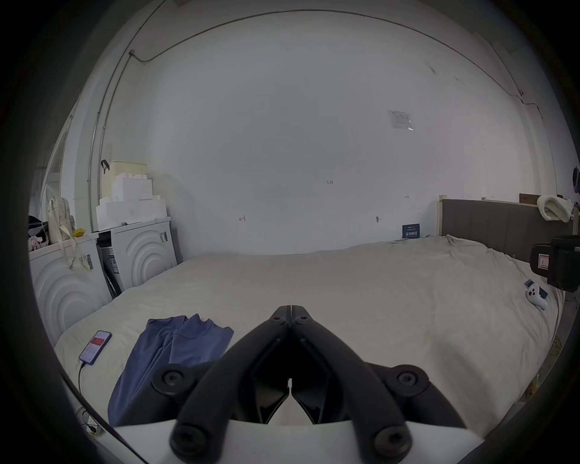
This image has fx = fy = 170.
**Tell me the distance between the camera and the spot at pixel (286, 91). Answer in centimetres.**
102.1cm.

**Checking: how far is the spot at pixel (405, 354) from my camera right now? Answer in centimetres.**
25.9cm.

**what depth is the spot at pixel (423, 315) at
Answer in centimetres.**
35.6cm.

